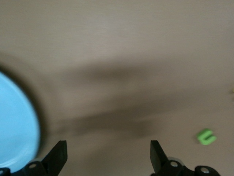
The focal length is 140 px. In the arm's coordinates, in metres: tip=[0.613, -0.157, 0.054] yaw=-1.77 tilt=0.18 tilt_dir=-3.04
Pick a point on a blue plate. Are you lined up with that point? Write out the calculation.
Blue plate: at (14, 125)
Where the gripper would land: (109, 119)
Error right in the image: about -0.139 m
Error up in the image: about 0.002 m
Image right, in the arm's axes = (cos(yaw), sin(yaw)) = (cos(-1.77), sin(-1.77)) = (-0.198, -0.980)
Image up, in the arm's axes = (-sin(yaw), cos(yaw)) = (0.980, -0.198)
Move = error right * image right + error up * image up = -0.139 * (-0.198, -0.980) + 0.002 * (0.980, -0.198) = (0.029, 0.136) m
Goal = tip + move = (0.613, -0.157) + (0.029, 0.136) = (0.642, -0.021) m
Length of the move = sqrt(0.029^2 + 0.136^2) = 0.139 m
Lined up (within 0.02 m)? 0.139 >= 0.02, so no
